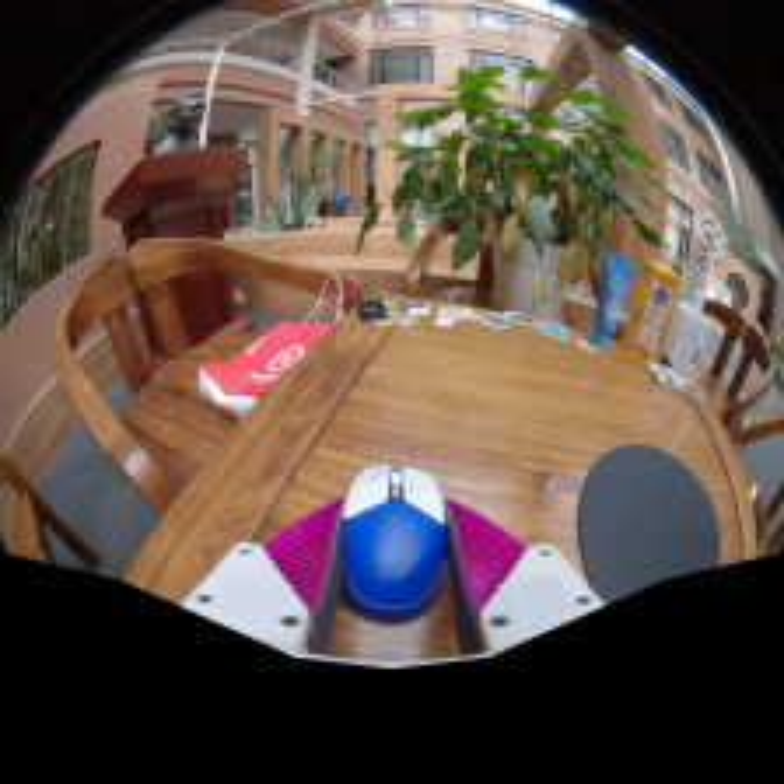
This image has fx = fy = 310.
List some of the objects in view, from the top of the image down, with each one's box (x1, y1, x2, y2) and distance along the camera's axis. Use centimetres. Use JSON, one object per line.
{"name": "wooden chair", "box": [402, 228, 494, 308], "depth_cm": 115.3}
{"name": "wooden chair", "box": [56, 238, 329, 514], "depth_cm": 47.7}
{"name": "blue tube", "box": [592, 252, 634, 350], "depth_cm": 35.4}
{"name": "red tote bag", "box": [200, 290, 332, 416], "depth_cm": 50.7}
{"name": "black computer mouse", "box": [357, 301, 385, 322], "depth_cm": 44.5}
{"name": "small sticker", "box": [480, 312, 511, 329], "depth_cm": 46.8}
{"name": "small sticker", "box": [539, 322, 567, 343], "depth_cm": 45.9}

